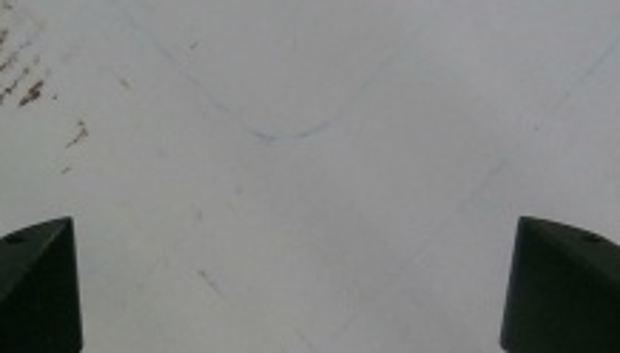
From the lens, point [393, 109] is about 30.4 cm away.
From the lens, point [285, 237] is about 29.1 cm away.
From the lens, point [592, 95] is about 30.9 cm away.
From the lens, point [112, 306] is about 28.2 cm away.
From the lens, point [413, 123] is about 30.4 cm away.
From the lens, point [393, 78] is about 30.8 cm away.
